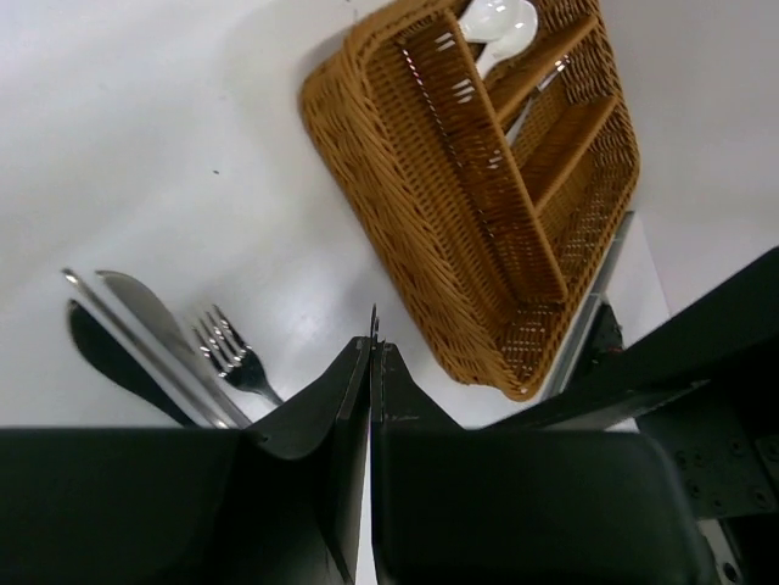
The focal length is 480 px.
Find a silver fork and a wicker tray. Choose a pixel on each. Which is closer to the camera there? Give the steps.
Silver fork: at (231, 356), depth ≈ 26.5 cm
Wicker tray: at (491, 232), depth ≈ 42.6 cm
Compare the depths: 26.5 < 42.6
Answer: silver fork
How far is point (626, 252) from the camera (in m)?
0.687
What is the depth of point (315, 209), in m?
0.311
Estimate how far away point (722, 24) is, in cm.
52.0
